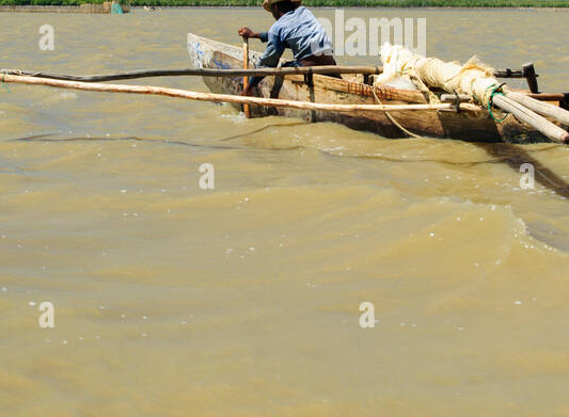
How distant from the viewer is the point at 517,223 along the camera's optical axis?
4.87 metres

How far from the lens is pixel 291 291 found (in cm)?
419

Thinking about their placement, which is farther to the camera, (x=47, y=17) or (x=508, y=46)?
(x=47, y=17)

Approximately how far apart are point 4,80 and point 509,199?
6.69m

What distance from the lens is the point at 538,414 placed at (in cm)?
285

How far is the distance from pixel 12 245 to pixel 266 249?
5.22ft

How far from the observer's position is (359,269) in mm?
4514

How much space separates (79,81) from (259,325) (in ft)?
21.2

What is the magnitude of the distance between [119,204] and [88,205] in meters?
0.23

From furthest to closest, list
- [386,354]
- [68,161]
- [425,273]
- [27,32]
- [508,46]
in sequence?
1. [27,32]
2. [508,46]
3. [68,161]
4. [425,273]
5. [386,354]

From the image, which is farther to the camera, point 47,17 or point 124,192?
point 47,17

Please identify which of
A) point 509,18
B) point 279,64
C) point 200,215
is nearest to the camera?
point 200,215

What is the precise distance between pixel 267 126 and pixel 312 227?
4667 mm

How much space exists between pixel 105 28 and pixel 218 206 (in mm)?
33795

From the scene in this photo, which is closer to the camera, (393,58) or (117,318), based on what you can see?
(117,318)

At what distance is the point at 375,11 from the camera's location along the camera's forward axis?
7644 cm

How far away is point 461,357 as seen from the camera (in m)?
3.34

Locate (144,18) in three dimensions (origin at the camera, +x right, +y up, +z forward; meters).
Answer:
(-9.76, 13.36, 52.19)

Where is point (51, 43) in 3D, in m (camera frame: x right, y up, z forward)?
(-7.67, 5.54, 25.15)

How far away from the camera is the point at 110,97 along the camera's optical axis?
12378mm

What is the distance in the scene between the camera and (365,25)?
4057 centimetres

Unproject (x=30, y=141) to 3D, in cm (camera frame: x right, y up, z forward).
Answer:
(-279, 78, 862)

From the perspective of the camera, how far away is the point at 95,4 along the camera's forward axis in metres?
74.0
